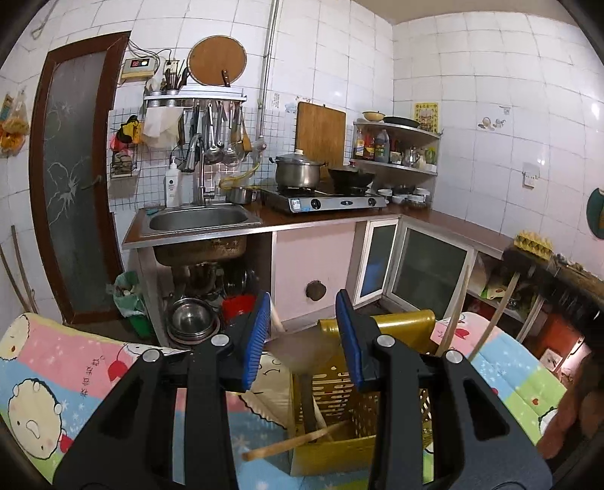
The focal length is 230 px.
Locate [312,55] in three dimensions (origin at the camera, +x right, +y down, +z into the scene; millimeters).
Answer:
(77, -1367, 1331)

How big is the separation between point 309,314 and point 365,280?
0.428 metres

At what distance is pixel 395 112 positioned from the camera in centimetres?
190.7

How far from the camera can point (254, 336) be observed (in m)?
0.084

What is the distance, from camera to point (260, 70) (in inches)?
47.21

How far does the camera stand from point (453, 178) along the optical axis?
1567 mm

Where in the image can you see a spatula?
(305, 349)

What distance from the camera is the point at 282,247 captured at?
1.074 m

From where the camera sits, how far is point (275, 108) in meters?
1.358

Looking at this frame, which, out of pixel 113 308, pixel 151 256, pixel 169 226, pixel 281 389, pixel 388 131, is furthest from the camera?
pixel 388 131

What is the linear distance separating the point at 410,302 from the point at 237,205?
4.272ft

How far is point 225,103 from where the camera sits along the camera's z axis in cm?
114.0

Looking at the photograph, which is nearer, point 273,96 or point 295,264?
point 295,264

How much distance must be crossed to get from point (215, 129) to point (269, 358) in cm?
123.0

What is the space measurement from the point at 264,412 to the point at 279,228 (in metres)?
0.799

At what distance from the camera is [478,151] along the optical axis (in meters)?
1.325

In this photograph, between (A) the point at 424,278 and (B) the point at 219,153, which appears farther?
(A) the point at 424,278

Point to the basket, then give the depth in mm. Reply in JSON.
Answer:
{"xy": [339, 400], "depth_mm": 193}

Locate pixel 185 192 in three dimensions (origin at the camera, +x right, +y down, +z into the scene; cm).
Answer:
(-68.6, -28.1, 123.2)
